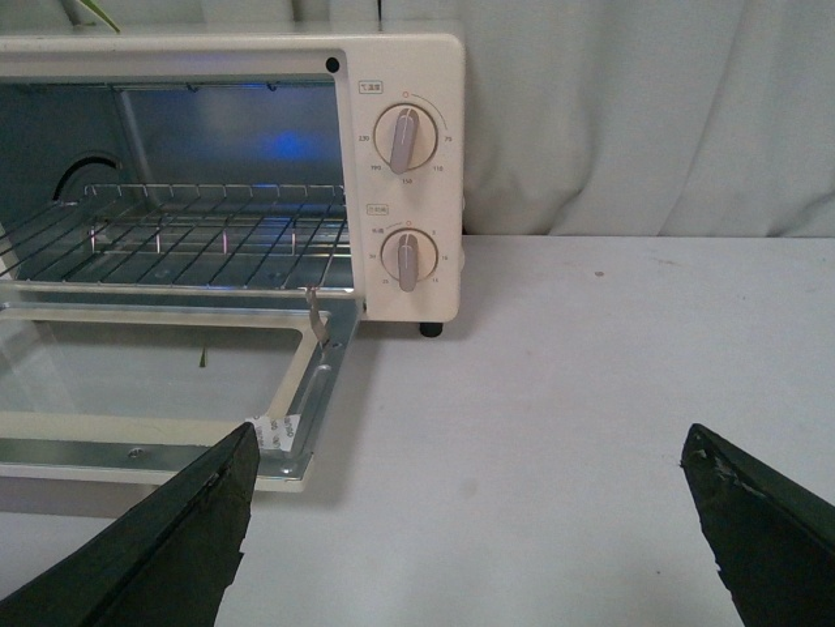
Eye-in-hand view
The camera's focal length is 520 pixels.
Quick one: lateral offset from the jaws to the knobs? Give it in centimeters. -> left by 1.5 cm
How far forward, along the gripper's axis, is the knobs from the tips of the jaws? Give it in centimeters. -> approx. 21.5 cm
